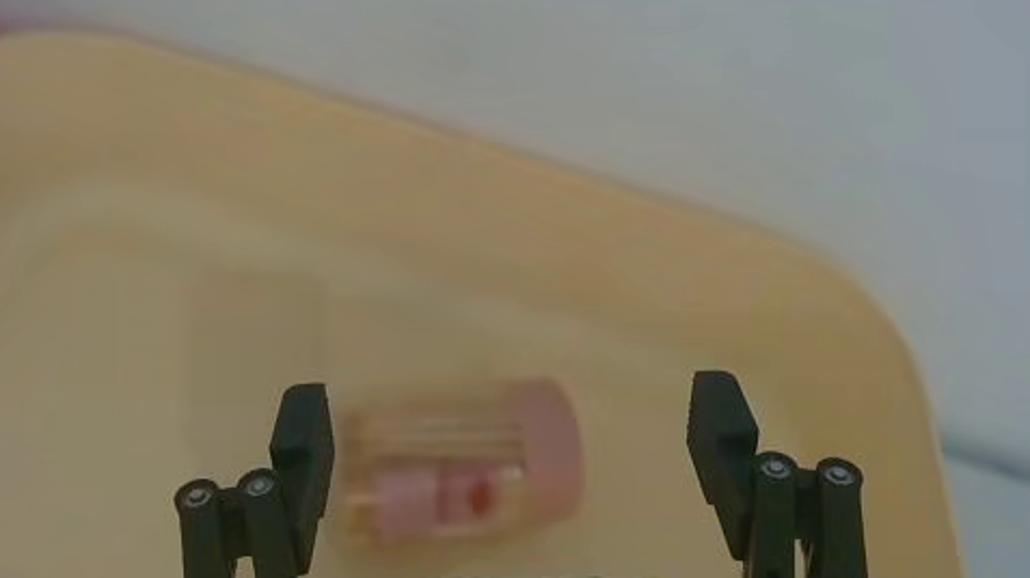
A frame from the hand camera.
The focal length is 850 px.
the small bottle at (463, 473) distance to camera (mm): 279
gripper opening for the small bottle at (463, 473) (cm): 4.9
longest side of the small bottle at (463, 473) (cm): 8.5
